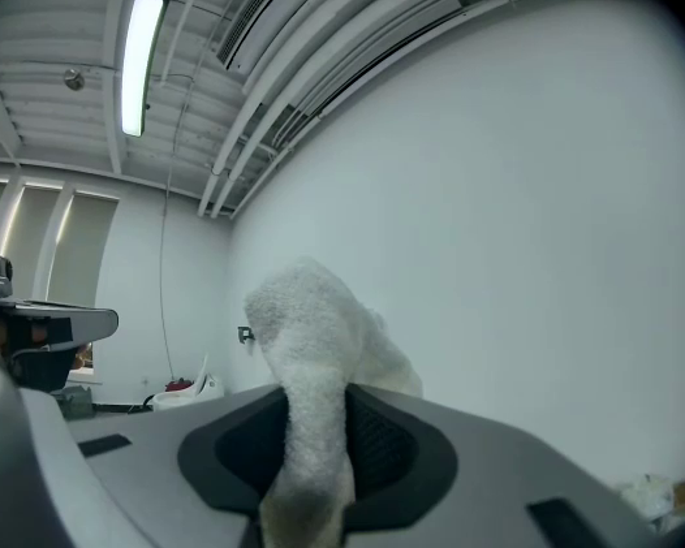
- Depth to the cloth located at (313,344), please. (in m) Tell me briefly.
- Maybe 0.10 meters.
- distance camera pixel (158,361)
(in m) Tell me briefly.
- Roughly 1.50 meters.
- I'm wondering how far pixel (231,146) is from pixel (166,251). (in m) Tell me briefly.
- ~1.51 meters
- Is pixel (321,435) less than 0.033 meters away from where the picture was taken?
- nope
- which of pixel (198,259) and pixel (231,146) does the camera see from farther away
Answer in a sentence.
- Pixel (198,259) is the farther one.
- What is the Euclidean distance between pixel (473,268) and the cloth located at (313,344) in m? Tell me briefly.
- Estimated: 0.59 meters.
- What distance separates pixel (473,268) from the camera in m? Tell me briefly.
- About 0.53 meters from the camera.
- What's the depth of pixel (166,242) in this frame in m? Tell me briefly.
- 1.82 meters from the camera.
